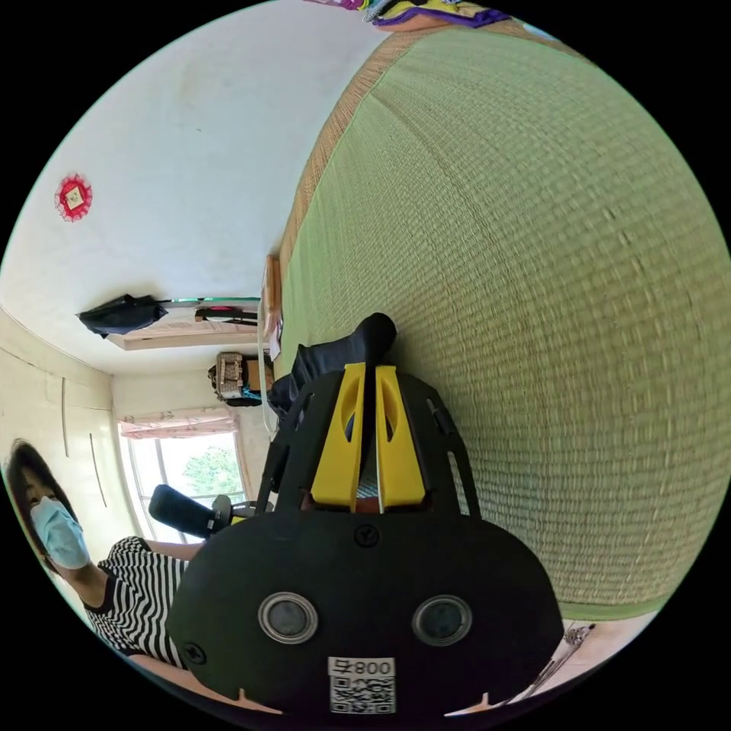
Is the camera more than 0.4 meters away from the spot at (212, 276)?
yes
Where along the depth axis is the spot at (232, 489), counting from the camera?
2.53 meters
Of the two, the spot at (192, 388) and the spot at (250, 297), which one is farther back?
the spot at (192, 388)
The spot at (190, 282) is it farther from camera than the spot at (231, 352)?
no
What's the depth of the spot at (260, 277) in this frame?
1.10 meters
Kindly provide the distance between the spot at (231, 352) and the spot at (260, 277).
1.48 meters
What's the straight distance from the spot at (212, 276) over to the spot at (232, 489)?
3.03 meters
